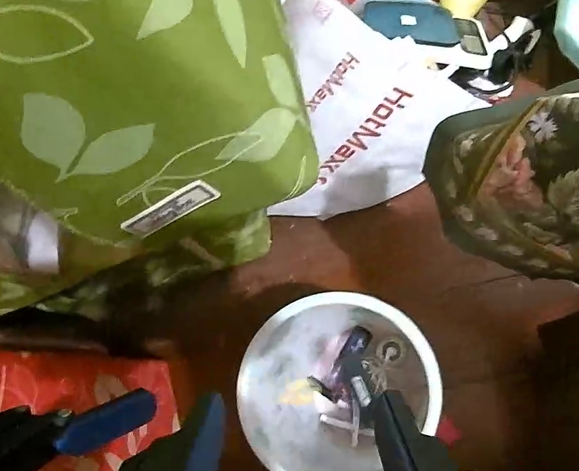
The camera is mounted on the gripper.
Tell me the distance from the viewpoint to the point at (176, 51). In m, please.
Around 0.142 m.
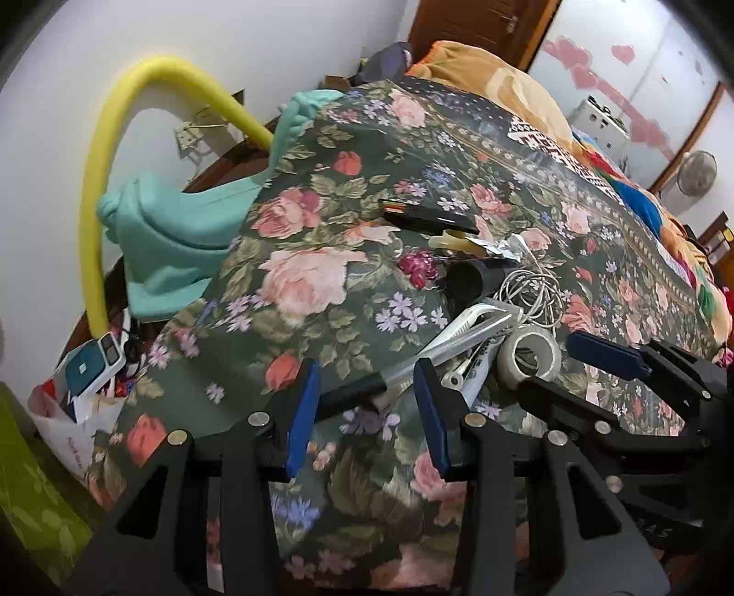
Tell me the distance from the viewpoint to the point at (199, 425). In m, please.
Around 0.111 m.
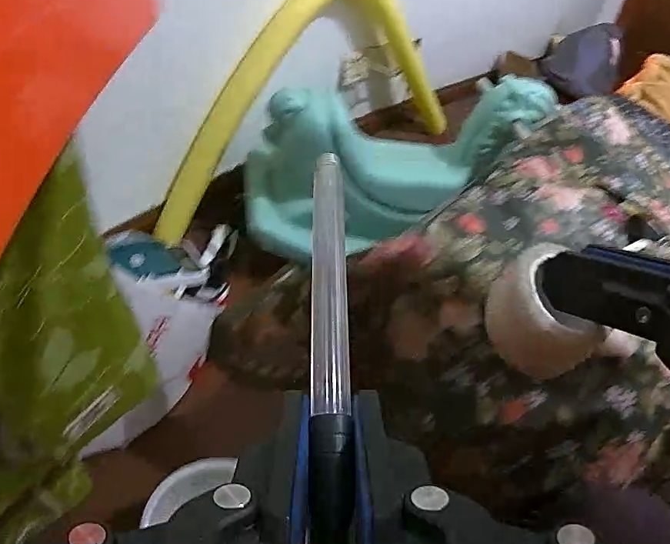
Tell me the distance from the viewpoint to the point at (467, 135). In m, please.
Around 0.887 m.
